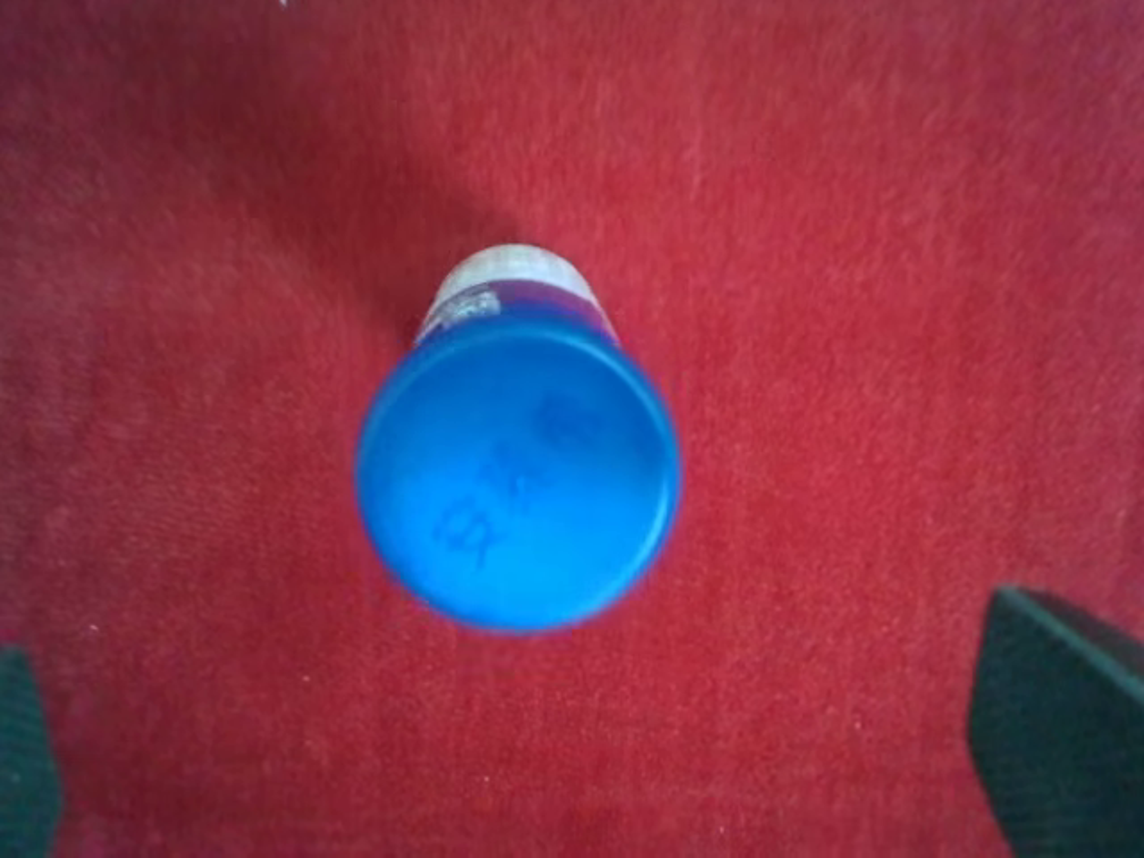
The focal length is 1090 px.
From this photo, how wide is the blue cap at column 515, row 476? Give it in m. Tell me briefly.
Close to 0.049m.
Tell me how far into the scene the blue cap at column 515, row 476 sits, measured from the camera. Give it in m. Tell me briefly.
Its depth is about 0.166m.
